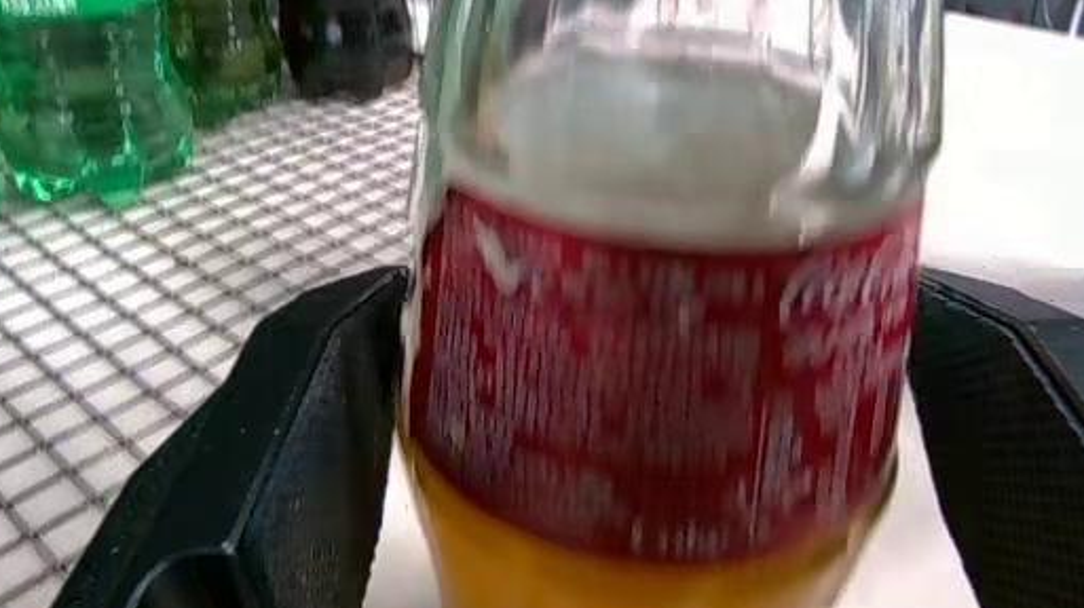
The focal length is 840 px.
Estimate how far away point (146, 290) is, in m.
0.246
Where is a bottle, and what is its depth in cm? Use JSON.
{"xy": [658, 317], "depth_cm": 6.5}
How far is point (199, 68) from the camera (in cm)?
33.5
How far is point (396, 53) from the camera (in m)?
0.391
